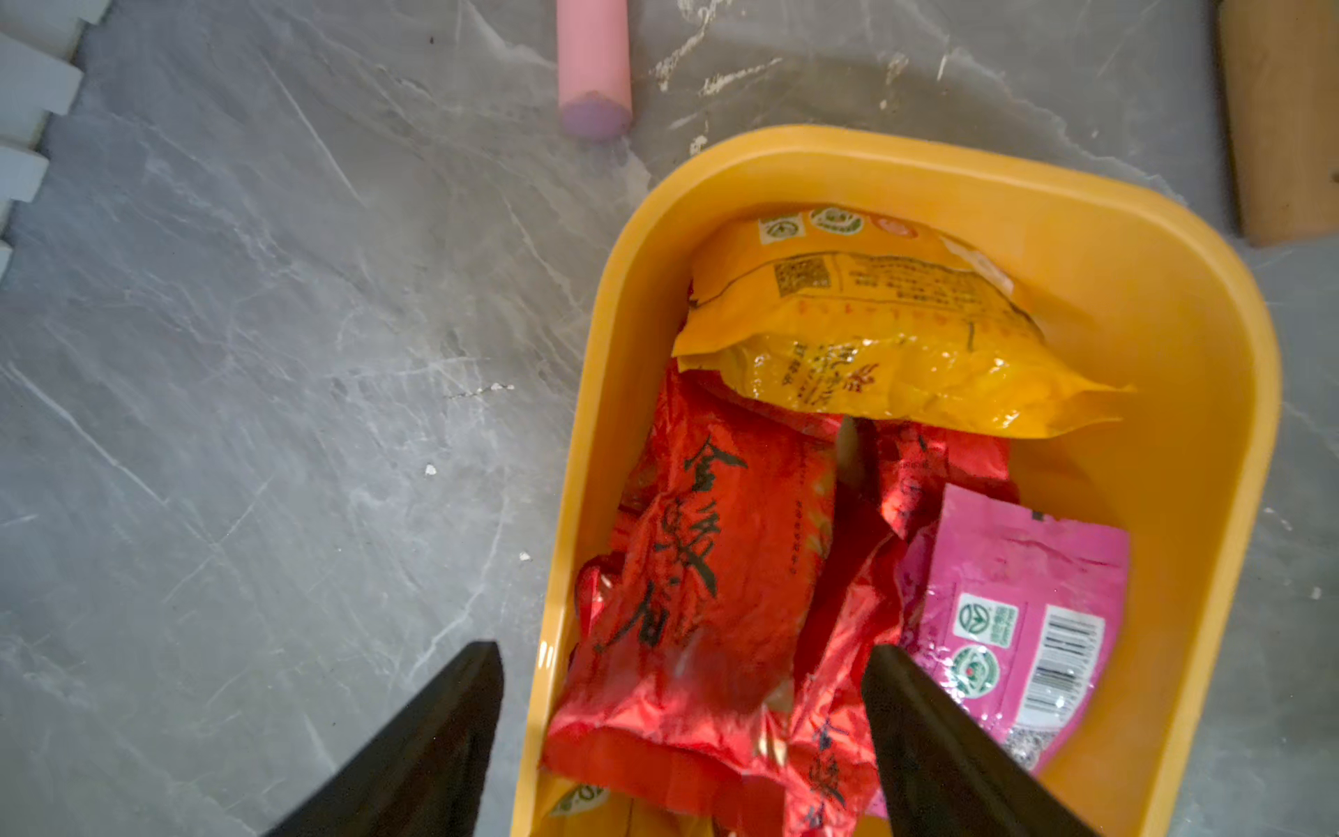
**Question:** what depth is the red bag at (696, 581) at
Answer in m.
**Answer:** Maybe 0.103 m.

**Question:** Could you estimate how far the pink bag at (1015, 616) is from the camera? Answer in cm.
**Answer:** Roughly 13.1 cm.

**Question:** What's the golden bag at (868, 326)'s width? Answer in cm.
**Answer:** About 5.0 cm, judging by the image.

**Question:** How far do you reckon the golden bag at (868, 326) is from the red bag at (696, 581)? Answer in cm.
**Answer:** Roughly 6.8 cm in a straight line.

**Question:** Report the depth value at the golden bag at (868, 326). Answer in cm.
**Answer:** Maybe 10.9 cm.

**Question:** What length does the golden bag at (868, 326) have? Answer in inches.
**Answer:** Around 3.6 in, longest side.

